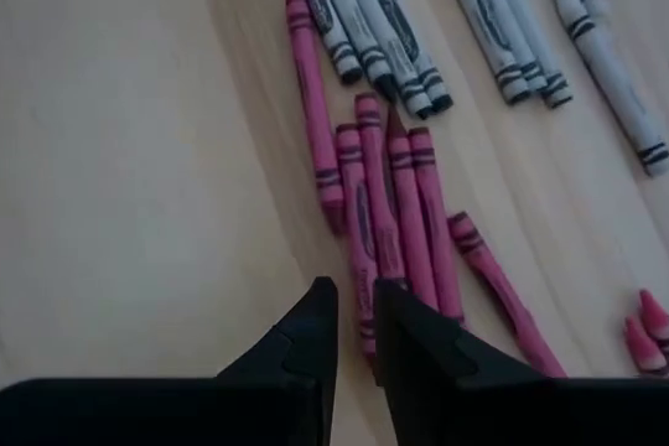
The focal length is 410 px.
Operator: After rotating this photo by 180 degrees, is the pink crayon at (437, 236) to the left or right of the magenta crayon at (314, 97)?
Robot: left
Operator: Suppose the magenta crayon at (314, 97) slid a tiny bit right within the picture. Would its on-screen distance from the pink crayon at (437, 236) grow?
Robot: no
